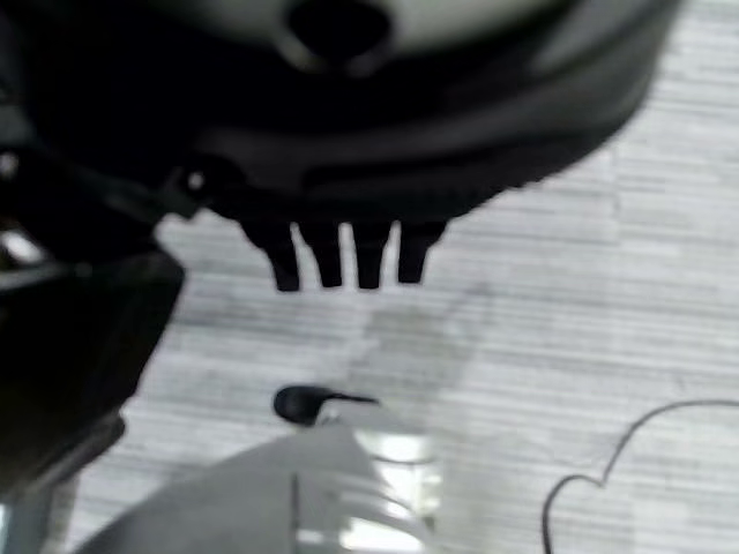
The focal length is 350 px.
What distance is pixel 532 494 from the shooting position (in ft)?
1.753

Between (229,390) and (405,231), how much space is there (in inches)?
24.42

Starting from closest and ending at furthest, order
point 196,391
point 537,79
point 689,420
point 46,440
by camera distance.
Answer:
point 537,79 → point 46,440 → point 689,420 → point 196,391

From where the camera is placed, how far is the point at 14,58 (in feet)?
0.133

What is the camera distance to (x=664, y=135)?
1.930 feet

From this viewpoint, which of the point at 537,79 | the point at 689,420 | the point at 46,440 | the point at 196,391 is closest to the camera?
the point at 537,79

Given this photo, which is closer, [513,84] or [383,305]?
[513,84]

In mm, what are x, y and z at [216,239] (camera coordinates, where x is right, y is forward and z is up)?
(-304, 708, 100)

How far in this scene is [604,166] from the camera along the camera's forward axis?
59.9cm

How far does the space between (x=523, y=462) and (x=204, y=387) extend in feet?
1.828

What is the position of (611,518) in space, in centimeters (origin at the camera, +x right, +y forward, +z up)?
(36.1, 51.1, -33.8)

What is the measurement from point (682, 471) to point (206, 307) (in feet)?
2.700

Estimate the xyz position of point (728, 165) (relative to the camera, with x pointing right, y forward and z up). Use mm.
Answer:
(587, 557, 201)

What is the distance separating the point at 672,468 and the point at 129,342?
2.294 ft

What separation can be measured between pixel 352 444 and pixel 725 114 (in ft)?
2.694

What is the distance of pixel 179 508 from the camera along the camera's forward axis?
101 millimetres

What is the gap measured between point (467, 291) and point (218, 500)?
0.548 m

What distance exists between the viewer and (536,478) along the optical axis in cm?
53.7

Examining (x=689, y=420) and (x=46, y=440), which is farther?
(x=689, y=420)

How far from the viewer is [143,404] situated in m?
0.654

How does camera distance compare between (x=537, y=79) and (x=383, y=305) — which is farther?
(x=383, y=305)

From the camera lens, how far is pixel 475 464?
0.552m

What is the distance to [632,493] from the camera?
0.509 metres
